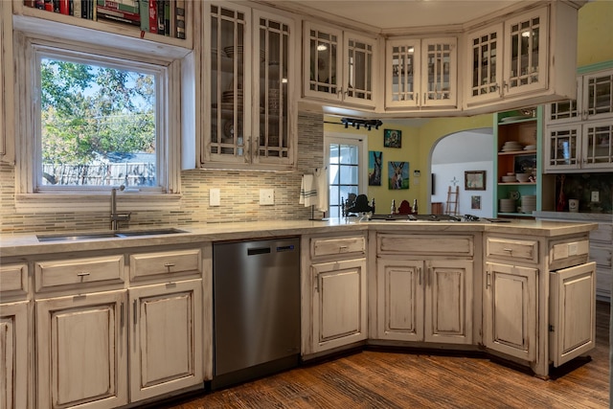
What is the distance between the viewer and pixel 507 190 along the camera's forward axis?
5.39 metres

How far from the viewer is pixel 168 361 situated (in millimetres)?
2127

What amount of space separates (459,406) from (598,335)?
184 cm

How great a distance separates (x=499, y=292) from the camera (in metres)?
2.63

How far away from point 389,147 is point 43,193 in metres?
6.49

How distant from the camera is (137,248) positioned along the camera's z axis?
202cm

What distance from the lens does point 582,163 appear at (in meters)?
4.36

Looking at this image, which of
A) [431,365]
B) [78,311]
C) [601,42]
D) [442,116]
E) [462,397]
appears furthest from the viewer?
[601,42]

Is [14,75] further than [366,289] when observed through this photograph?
No

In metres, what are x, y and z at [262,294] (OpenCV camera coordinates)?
(-0.26, 0.53, 2.43)

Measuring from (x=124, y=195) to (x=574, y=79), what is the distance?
2985 mm

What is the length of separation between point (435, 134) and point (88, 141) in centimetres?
701

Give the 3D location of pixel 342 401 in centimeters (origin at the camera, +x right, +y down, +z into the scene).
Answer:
(19, 106, 219)

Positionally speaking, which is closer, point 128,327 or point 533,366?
point 128,327

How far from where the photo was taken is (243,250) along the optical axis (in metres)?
2.35

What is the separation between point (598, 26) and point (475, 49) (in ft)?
8.26

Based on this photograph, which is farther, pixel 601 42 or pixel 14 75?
pixel 601 42

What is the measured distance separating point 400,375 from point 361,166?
519cm

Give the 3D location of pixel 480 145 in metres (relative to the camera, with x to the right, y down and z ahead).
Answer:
(4.73, -1.62, 11.17)

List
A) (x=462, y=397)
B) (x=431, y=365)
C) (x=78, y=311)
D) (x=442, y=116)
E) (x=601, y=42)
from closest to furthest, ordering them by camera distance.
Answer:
1. (x=78, y=311)
2. (x=462, y=397)
3. (x=431, y=365)
4. (x=442, y=116)
5. (x=601, y=42)

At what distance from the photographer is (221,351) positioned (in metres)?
2.29

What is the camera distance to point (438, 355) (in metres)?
2.82

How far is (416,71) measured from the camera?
3.12 m
